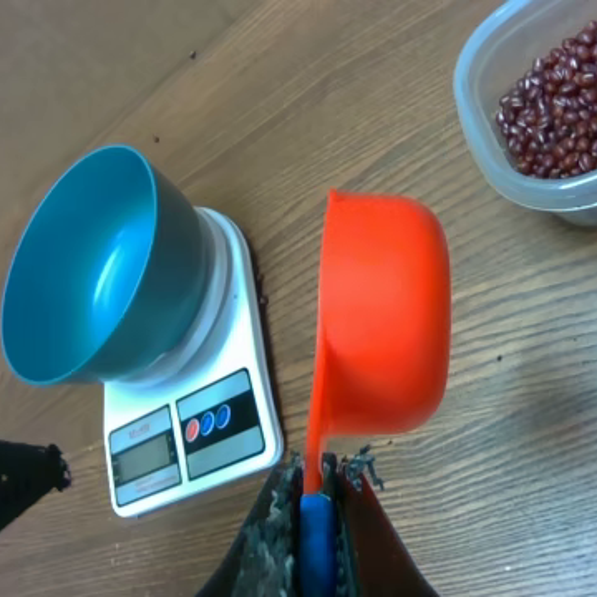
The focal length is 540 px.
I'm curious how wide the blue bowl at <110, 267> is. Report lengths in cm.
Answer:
16.0 cm
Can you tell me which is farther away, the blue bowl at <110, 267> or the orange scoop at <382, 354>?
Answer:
The blue bowl
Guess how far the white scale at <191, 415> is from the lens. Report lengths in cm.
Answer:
36.4 cm
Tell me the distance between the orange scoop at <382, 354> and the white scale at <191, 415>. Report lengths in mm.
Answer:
286 mm
